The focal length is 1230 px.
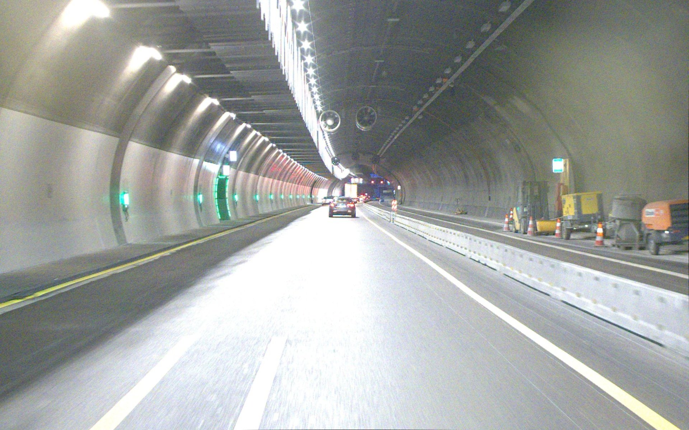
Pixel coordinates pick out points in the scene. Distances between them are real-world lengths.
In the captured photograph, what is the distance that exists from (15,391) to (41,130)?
15.8m

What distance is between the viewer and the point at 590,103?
4691cm

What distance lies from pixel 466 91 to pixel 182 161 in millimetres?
25341

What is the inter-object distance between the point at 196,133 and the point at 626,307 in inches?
1311

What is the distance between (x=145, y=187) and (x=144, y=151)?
1.64 metres

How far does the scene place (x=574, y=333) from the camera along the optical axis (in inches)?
539

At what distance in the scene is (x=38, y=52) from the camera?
71.4 ft

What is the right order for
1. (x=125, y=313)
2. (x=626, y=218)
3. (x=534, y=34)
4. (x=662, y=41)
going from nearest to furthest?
1. (x=125, y=313)
2. (x=662, y=41)
3. (x=626, y=218)
4. (x=534, y=34)

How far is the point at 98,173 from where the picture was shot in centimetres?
3091

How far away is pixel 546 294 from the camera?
62.1ft

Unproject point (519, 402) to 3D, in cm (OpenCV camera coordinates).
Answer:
(130, 141, 904)

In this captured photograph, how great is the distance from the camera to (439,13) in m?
44.9

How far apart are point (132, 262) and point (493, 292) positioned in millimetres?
9745

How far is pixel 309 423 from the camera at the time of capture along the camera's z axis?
8.21 metres

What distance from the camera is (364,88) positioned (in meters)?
78.1

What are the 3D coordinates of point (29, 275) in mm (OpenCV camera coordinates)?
(-5487, 1128, 21608)

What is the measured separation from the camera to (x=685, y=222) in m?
31.3

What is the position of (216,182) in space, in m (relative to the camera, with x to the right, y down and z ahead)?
(-6.01, -1.34, 59.00)

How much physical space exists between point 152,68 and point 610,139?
22.0 meters

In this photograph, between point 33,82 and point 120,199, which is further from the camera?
point 120,199

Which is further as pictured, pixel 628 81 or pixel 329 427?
pixel 628 81

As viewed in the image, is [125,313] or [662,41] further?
[662,41]

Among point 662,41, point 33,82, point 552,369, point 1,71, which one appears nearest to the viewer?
point 552,369
